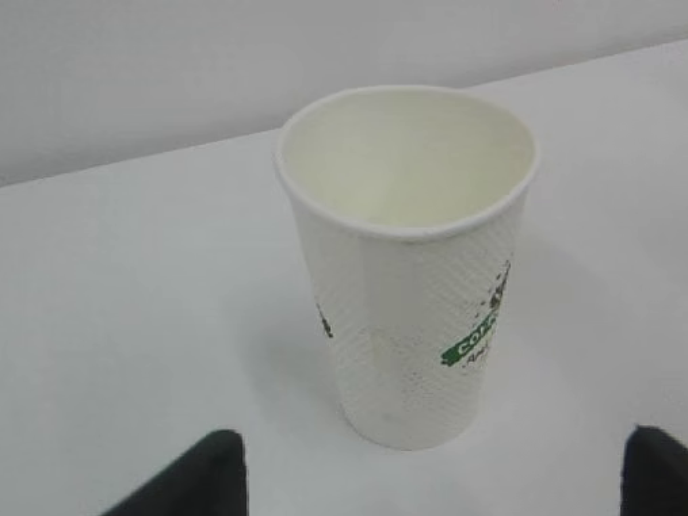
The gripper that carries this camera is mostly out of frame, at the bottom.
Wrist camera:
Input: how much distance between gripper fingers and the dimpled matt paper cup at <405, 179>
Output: approx. 15.8 centimetres
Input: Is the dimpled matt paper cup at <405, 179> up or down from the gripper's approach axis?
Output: up
